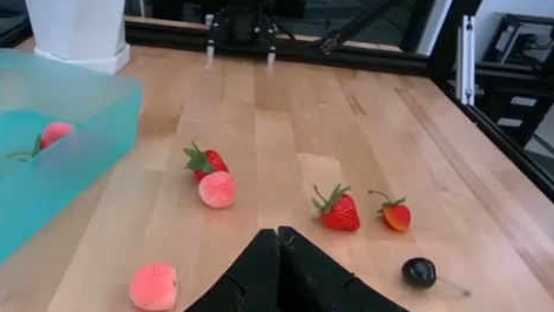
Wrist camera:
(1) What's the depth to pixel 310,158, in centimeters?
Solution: Roughly 44.2 centimeters
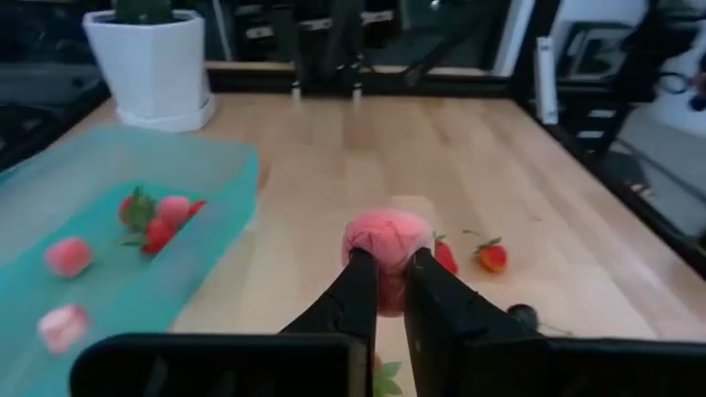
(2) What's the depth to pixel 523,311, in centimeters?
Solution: Roughly 27.4 centimeters
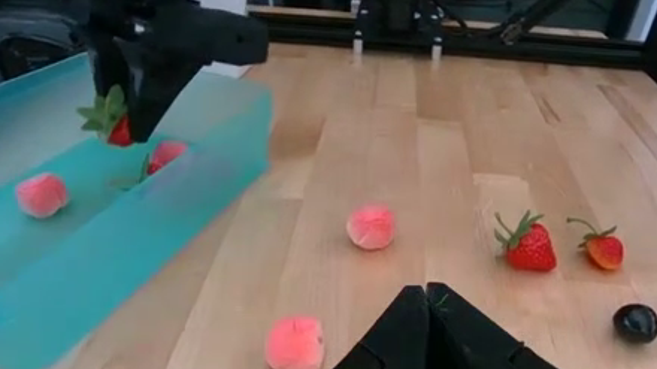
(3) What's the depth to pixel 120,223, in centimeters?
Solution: Roughly 28.1 centimeters
